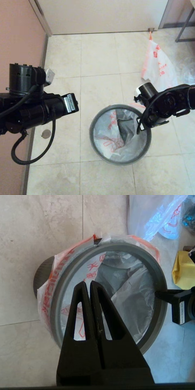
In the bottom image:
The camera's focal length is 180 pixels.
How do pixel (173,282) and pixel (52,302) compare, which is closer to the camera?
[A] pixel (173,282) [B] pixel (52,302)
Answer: [B] pixel (52,302)
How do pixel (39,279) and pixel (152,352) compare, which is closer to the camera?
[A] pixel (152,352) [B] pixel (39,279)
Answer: [B] pixel (39,279)
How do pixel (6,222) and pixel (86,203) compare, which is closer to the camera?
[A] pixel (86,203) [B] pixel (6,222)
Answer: [B] pixel (6,222)
